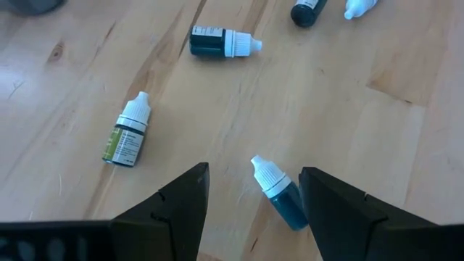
### With fingertips that can travel 4 in in a straight line, would the gripper fail to reach the green-labelled bottle located at (127,132)? (Y/N)
N.

### Image-space vertical direction of the dark bottle located at (220,41) relative to the teal bottle located at (279,195): up or down?
Up.

### In this wrist-camera shot, is the green-labelled bottle located at (127,132) to the right or the left of the dark bottle located at (220,41)?
Left.

### With the green-labelled bottle located at (127,132) as the goal, is the required motion of the teal bottle located at (279,195) to the left or to the right in the image?
Left.

